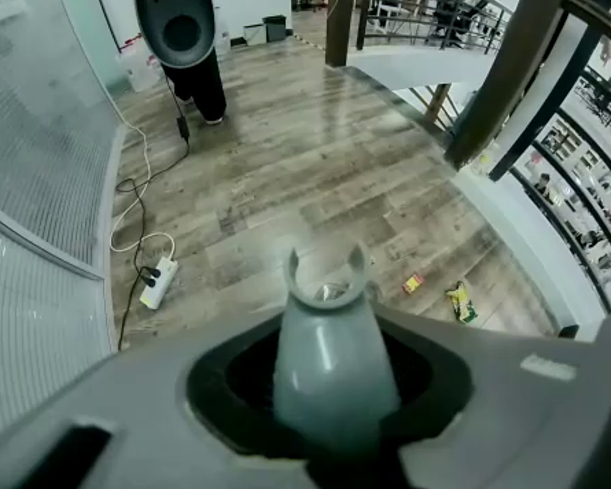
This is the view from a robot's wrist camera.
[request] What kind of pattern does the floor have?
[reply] The floor has a wood-grain plank pattern in mixed greys and browns.
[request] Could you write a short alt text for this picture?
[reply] A wide-angle view from a robot looking down at an indoor floor with scattered litter, cables and a railing overlooking a lower level.
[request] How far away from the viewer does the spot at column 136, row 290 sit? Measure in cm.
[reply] Roughly 79.0 cm.
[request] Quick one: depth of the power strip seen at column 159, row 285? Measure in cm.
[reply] Looks like 76.7 cm.
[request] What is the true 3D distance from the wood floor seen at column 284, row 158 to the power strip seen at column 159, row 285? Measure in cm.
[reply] approx 83.7 cm
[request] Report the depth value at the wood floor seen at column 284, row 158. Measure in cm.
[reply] 103.1 cm or so.
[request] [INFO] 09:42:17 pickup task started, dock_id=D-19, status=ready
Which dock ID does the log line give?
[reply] The log line gives the dock ID as D-19.
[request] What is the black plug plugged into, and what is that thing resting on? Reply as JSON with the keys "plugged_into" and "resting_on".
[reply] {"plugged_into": "white power strip", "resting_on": "floor"}
